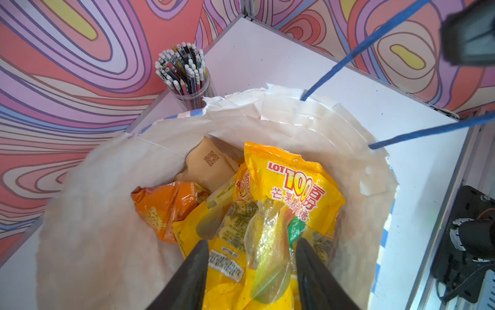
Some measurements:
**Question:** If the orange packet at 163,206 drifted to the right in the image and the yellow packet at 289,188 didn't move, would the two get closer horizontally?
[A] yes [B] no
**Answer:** [A] yes

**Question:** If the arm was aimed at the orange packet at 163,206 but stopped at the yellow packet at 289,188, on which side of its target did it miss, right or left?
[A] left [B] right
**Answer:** [B] right

